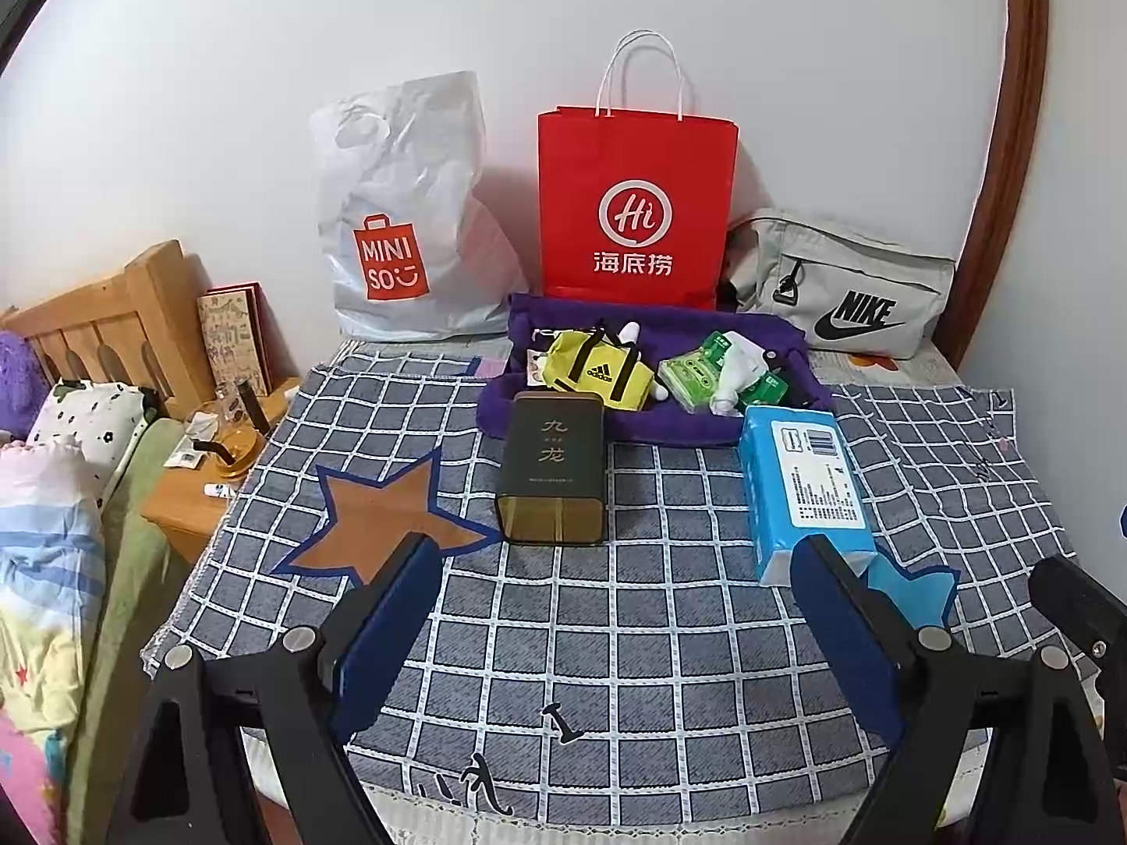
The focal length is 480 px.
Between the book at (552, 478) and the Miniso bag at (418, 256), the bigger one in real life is the Miniso bag.
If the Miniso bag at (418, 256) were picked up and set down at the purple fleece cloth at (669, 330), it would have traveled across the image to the right.
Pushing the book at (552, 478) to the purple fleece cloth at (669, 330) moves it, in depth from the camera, farther
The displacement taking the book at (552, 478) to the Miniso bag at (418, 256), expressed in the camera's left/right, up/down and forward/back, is 16.8 cm to the left, 21.6 cm up and 12.7 cm forward.
